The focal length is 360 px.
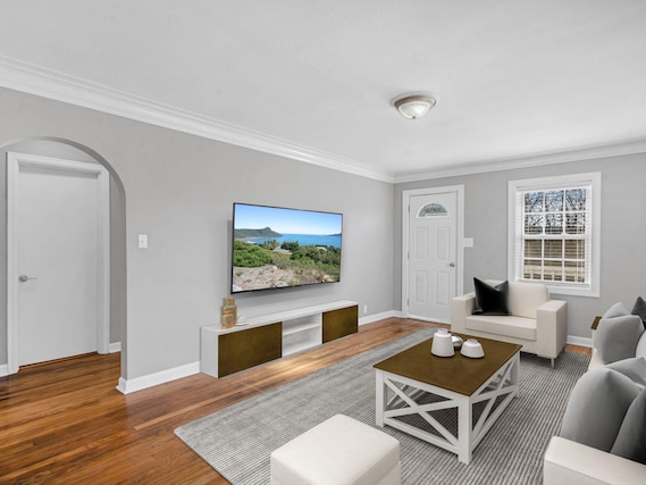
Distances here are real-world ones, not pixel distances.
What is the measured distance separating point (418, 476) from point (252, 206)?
275 cm

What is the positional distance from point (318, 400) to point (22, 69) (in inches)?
124

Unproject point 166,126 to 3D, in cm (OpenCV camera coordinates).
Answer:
(-141, -104, 322)

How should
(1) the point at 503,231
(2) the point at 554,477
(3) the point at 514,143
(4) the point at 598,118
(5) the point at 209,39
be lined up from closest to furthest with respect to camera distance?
(2) the point at 554,477 < (5) the point at 209,39 < (4) the point at 598,118 < (3) the point at 514,143 < (1) the point at 503,231

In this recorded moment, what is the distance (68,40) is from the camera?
82.1 inches

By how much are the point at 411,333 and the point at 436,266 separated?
1255mm

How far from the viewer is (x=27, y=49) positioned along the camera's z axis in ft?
7.19

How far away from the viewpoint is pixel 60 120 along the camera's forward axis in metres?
2.64

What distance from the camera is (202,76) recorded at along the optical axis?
255 cm

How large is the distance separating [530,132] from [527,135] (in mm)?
119

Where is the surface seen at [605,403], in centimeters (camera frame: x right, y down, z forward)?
(107, 61, 137)

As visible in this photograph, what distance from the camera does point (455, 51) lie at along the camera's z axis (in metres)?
2.21

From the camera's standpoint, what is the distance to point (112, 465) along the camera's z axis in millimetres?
2035

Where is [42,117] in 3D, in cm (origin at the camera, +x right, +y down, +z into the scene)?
(-201, -89, 256)

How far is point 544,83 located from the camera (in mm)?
2637

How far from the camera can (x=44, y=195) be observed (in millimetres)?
3695

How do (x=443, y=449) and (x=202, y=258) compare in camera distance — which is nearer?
(x=443, y=449)

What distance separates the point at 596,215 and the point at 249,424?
453 cm

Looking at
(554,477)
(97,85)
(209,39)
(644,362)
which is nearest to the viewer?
(554,477)

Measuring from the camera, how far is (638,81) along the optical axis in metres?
2.59

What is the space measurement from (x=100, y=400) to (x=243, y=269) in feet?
5.32

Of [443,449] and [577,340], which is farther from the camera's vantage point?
[577,340]

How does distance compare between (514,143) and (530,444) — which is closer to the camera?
(530,444)
